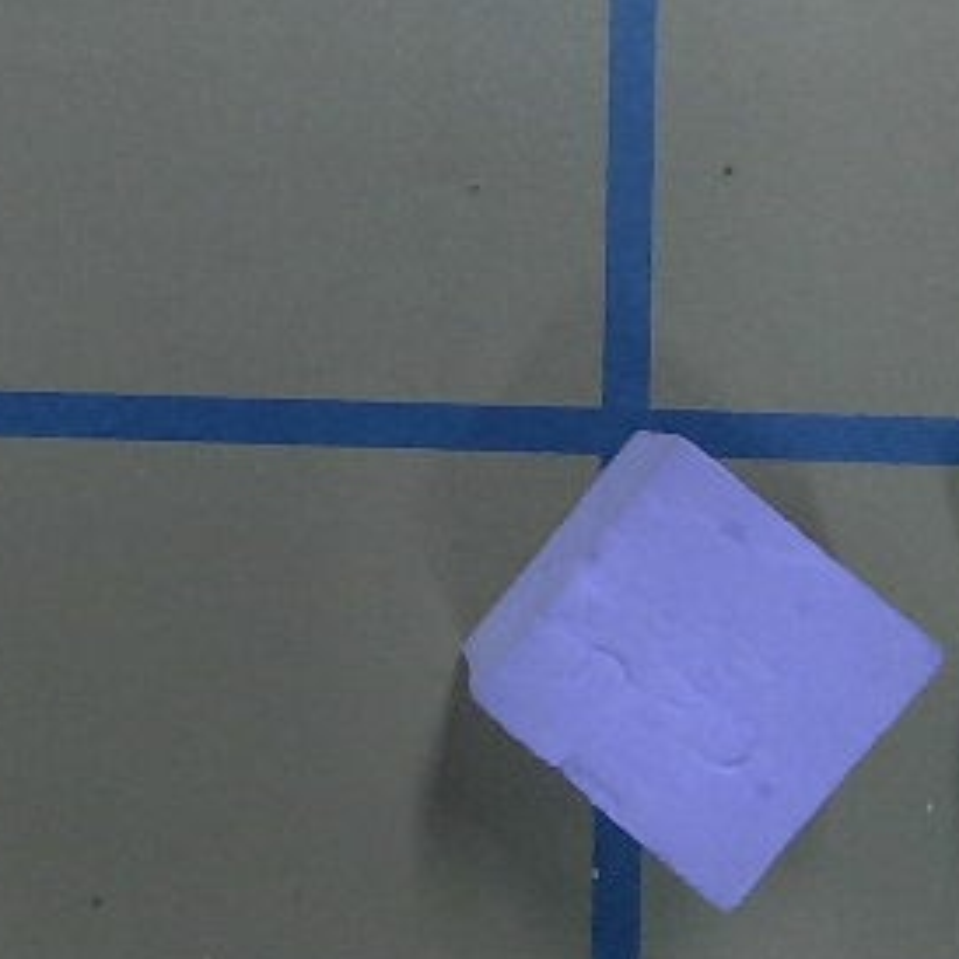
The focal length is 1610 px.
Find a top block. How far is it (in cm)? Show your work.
Location: (684, 656)
Endpoints: (584, 790), (801, 533)
Apparent size = √((801 − 584)² + (790 − 533)²) = 336 px
True size ≈ 6.0 cm
Depth = focal length × true size / apparent size = 1610 × 6.0 / 336 = 28.8 cm
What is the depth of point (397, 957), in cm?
34.3
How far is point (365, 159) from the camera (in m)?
0.36
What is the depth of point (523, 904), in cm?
34.2
